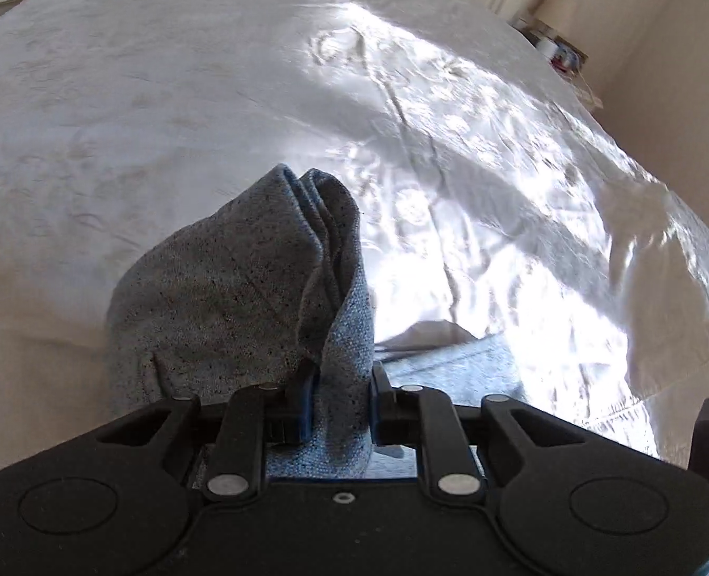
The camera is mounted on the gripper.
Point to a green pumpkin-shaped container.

The camera can't see the green pumpkin-shaped container from here.

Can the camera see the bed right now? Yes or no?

Yes

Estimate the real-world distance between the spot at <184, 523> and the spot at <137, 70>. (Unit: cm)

Close to 64.0 cm.

